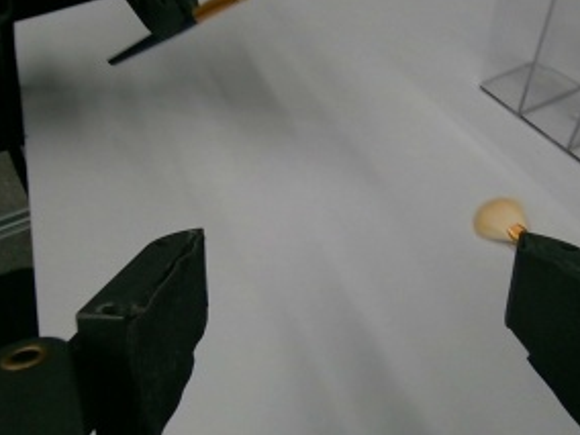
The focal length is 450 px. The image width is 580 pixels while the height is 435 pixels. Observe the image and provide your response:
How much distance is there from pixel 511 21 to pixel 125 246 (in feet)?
0.873

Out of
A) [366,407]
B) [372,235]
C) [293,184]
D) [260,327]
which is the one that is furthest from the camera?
[293,184]

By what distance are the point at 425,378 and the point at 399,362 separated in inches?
0.52

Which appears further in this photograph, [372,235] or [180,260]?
[372,235]

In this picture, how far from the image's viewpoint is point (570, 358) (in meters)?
0.076

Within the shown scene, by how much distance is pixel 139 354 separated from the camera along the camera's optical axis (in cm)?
6.8

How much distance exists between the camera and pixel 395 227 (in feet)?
0.802

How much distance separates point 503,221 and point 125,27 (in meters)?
0.398

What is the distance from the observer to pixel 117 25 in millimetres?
450

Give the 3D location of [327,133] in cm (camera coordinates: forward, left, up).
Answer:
(30.5, -2.6, 5.7)

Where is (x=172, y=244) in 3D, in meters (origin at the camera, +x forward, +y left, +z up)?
(0.090, 0.023, -0.005)

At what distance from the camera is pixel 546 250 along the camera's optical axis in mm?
84

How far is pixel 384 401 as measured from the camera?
0.612ft

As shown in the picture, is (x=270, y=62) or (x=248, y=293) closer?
(x=248, y=293)

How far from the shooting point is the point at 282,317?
0.220 metres

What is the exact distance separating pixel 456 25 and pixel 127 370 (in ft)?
1.288

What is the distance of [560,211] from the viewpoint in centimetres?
23.5

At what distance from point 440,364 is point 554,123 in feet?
0.554

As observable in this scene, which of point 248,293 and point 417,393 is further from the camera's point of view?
point 248,293

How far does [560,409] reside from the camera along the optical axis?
0.173 metres

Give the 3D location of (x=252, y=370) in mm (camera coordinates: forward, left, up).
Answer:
(205, 17, -71)

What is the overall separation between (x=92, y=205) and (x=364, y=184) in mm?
174

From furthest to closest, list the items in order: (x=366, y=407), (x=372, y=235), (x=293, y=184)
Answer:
(x=293, y=184), (x=372, y=235), (x=366, y=407)
